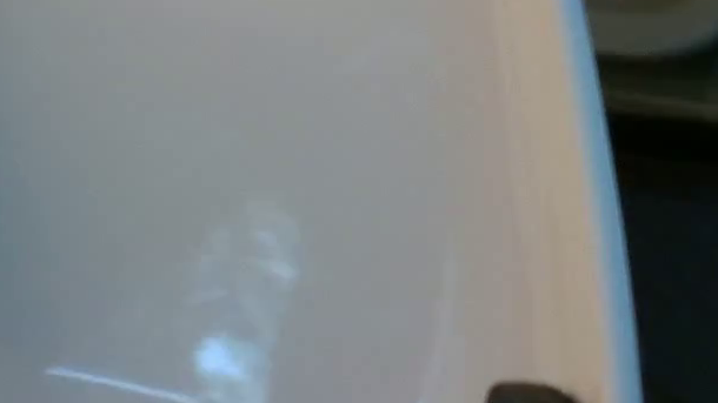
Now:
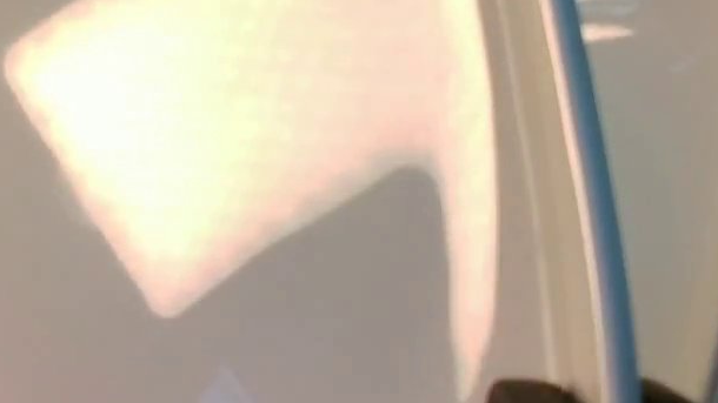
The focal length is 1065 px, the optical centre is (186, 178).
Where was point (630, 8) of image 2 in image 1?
out of view
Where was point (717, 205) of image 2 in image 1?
out of view
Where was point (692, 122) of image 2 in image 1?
out of view
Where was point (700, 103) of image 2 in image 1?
out of view
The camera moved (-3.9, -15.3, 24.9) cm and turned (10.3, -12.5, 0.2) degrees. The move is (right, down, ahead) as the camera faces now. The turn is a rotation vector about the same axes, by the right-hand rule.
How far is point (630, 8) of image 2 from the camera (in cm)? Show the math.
Match in image 1: out of view, so can't triangulate
Depth ≈ 39.1 cm
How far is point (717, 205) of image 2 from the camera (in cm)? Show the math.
Match in image 1: out of view, so can't triangulate
Depth ≈ 33.5 cm
